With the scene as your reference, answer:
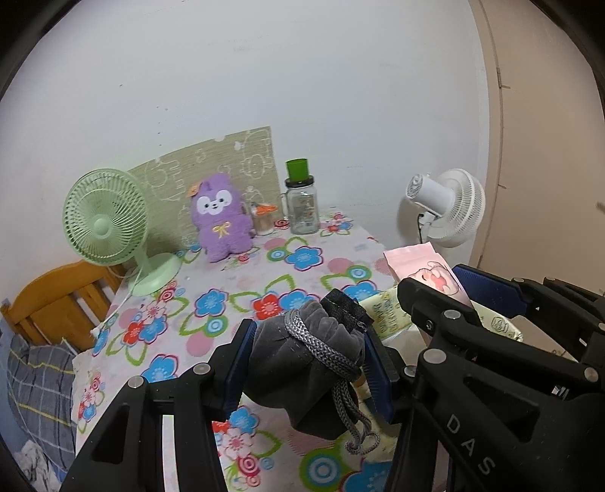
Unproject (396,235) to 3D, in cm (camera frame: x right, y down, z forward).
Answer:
(37.8, -11.8, 90.8)

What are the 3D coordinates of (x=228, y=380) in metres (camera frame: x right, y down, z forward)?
(-0.027, 0.041, 0.072)

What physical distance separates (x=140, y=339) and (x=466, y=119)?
4.436ft

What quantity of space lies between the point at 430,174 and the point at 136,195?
98.0 centimetres

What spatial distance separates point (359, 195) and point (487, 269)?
93.9 cm

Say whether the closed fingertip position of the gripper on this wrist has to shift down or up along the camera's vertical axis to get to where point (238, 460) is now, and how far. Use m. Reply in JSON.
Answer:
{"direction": "down", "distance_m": 0.193}

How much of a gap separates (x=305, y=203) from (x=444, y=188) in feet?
1.581

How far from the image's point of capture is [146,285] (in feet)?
1.564

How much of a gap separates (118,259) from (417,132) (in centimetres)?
99.4

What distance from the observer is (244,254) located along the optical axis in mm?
555

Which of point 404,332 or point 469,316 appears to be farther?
point 404,332

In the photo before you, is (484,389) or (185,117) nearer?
(484,389)

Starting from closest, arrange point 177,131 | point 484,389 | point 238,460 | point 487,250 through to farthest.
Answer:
point 484,389
point 238,460
point 177,131
point 487,250

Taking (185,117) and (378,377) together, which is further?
(185,117)

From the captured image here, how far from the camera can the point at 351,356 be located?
0.291 feet

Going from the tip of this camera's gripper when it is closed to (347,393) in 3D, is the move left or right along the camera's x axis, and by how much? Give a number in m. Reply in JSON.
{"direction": "right", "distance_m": 0.018}

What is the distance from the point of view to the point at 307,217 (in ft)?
1.872

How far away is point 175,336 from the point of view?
36.3 centimetres

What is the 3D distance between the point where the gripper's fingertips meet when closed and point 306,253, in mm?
400

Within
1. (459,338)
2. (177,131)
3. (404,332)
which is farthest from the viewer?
(177,131)

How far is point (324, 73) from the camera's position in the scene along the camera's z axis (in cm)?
50.4

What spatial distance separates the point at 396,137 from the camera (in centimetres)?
67.6

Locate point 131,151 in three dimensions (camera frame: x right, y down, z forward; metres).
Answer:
(-0.471, -0.307, 0.443)

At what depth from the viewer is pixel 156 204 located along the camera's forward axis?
0.550m

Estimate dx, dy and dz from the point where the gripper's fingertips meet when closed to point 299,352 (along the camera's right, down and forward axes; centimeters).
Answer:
(-0.2, 0.1, -4.1)

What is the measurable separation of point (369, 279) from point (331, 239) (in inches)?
6.83

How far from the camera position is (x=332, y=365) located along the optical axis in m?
0.085
